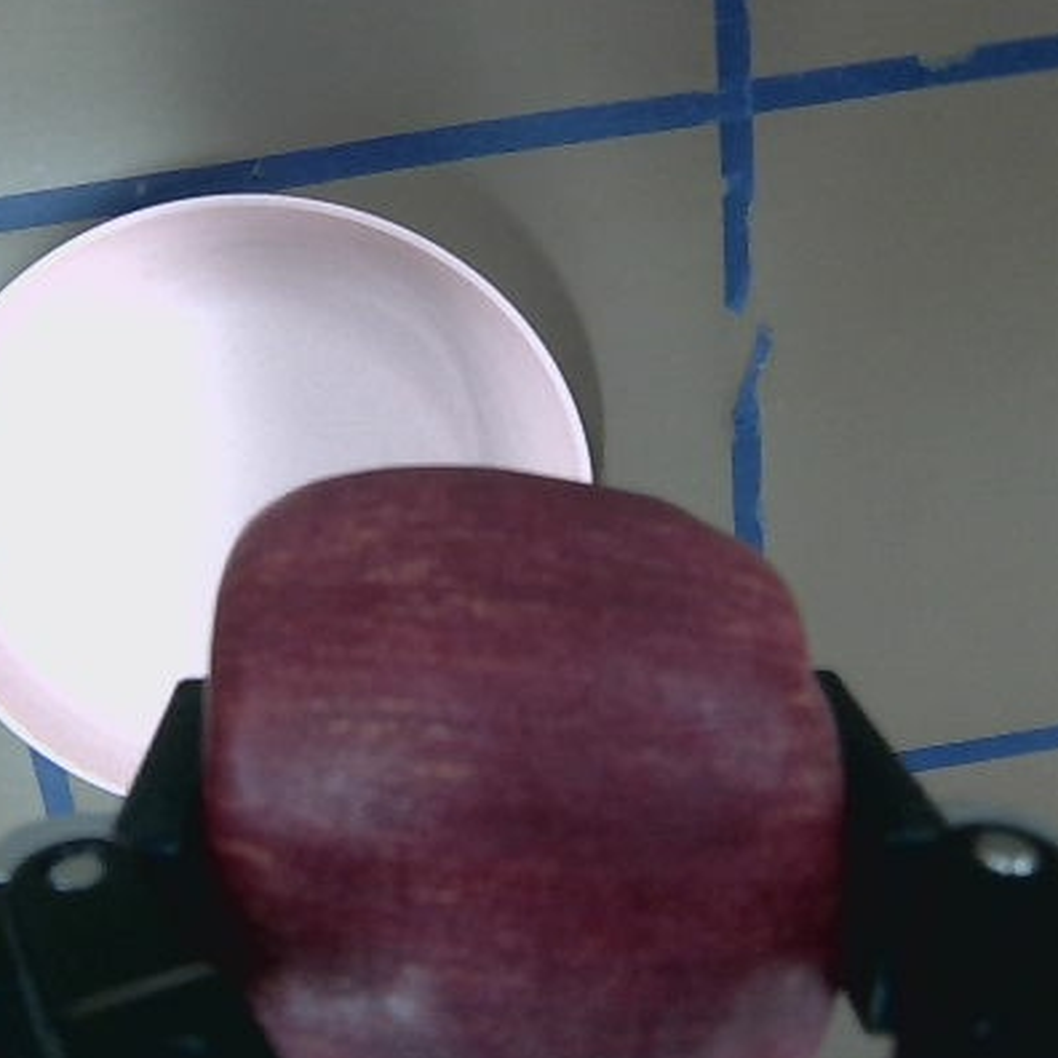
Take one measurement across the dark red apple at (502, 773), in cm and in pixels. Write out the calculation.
Actual span ≈ 6.3 cm
Edges: (207, 773), (840, 773)
Span in the image = 840 - 207 = 633 px
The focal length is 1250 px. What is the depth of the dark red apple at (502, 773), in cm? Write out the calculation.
Depth = focal length × actual span / span in the image = 1250 × 6.3 / 633 = 12.4 cm
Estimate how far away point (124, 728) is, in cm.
39.7
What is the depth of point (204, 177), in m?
0.355
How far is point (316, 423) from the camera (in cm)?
37.8
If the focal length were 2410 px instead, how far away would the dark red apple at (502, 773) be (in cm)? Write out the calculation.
Depth = focal length × actual span / span in the image = 2410 × 6.3 / 633 = 24.0 cm
